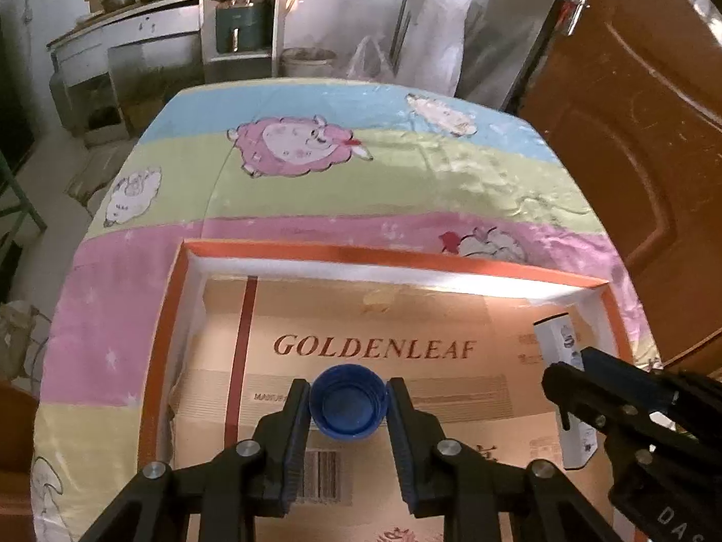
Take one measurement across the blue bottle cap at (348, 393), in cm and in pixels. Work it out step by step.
Real span ≈ 3.0 cm
Endpoints: (348, 363), (348, 440)
Apparent span = 440 - 363 = 77 px
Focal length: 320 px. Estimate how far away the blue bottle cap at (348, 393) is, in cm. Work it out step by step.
Depth = focal length · real span / apparent span = 320 · 3.0 / 77 = 12.5 cm
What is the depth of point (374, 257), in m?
0.169
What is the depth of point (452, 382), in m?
0.165
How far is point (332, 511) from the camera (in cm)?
12.4
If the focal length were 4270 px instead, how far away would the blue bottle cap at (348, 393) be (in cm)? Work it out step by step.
Depth = focal length · real span / apparent span = 4270 · 3.0 / 77 = 166.4 cm
